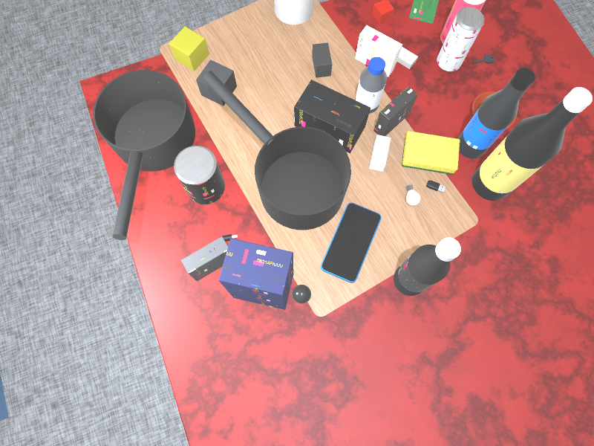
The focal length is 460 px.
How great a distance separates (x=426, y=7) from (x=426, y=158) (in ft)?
1.271

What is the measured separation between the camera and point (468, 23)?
0.863m

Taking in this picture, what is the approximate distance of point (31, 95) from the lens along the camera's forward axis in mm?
1817

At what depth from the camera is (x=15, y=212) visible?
5.476 feet

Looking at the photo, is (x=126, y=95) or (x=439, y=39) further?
(x=439, y=39)

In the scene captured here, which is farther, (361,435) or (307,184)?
(307,184)

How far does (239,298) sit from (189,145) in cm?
32.3

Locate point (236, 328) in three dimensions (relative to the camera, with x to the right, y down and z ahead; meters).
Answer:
(-0.108, 0.189, 0.824)

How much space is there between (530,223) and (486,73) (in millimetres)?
337

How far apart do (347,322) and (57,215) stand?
1286 millimetres

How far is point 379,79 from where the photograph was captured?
0.858 metres

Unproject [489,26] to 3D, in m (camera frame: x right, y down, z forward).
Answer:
(0.427, -0.435, 1.024)

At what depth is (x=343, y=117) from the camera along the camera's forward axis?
86.8cm

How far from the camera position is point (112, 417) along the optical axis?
1.464 m

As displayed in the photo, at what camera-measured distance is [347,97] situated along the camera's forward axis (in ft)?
2.890

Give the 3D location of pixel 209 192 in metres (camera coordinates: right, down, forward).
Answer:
(-0.159, -0.055, 0.844)

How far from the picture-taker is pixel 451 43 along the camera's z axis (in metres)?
0.913

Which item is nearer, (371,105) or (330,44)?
(371,105)

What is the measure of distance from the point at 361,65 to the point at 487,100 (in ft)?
0.985

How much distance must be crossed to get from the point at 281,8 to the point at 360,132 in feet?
1.081

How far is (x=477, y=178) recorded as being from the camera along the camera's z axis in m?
0.882

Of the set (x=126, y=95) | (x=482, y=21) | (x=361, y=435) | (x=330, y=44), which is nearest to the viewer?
(x=361, y=435)

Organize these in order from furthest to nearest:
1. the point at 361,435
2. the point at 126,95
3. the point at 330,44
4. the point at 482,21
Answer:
the point at 330,44 > the point at 126,95 > the point at 482,21 > the point at 361,435
